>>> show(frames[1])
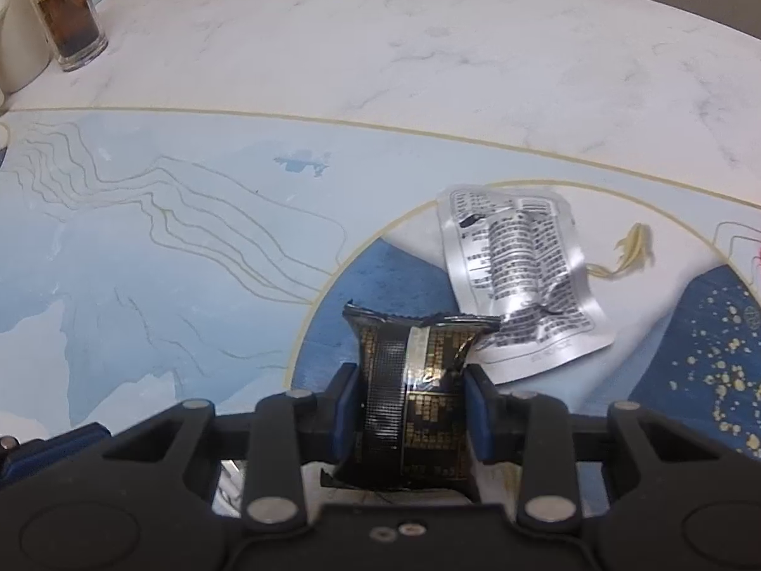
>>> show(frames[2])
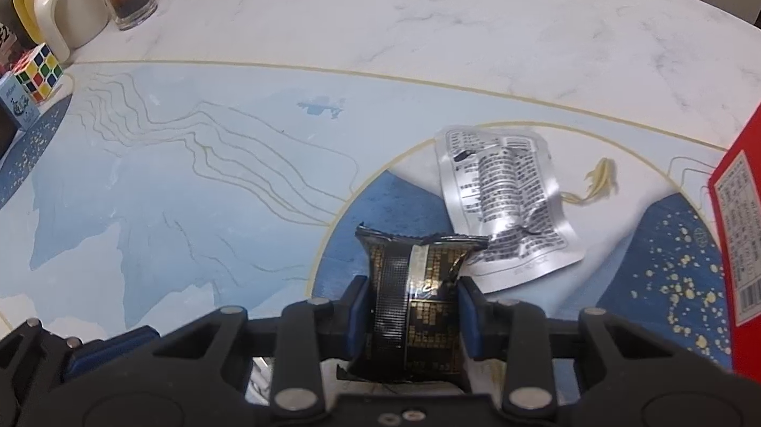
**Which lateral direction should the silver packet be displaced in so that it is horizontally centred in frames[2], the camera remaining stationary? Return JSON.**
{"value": "left"}

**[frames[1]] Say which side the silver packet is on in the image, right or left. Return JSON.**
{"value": "right"}

